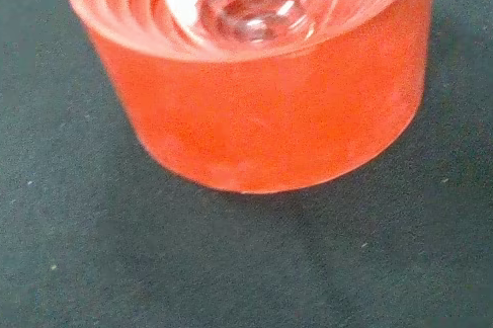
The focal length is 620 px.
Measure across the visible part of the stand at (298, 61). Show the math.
Real size ≈ 8.6 cm
Endpoints: (103, 62), (425, 61)
Apparent size = √((425 - 103)² + (62 - 61)²) = 322 px
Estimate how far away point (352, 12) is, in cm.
15.5
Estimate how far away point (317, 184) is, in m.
0.168
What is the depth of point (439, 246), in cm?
15.1
